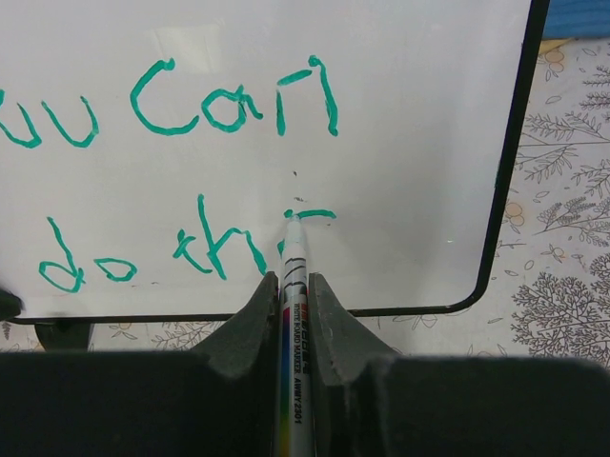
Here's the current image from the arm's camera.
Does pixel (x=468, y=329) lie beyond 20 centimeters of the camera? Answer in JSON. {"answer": true}
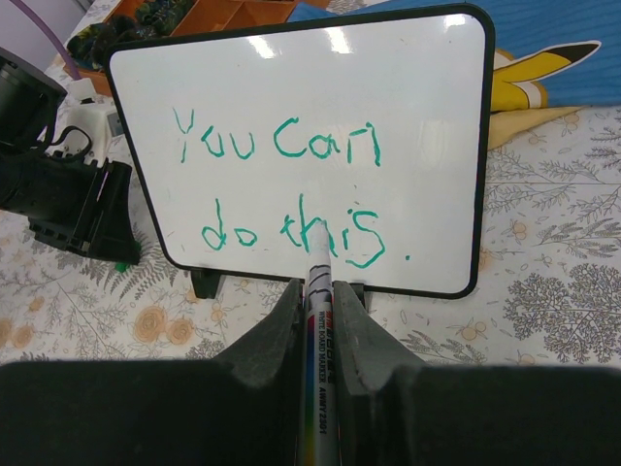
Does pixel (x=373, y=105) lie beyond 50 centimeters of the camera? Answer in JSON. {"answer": false}
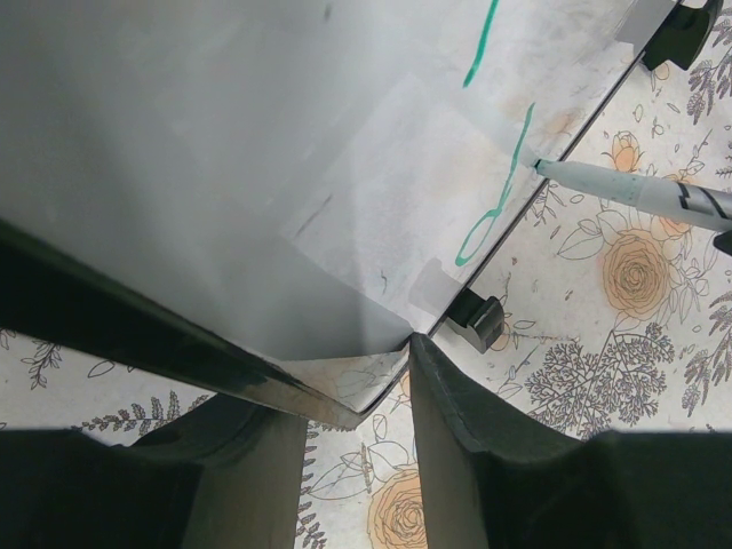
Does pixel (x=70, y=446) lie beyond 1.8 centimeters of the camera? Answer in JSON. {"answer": true}
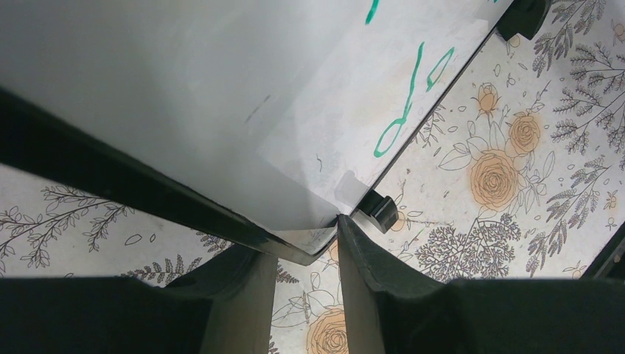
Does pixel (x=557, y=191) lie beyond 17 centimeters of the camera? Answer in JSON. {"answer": true}
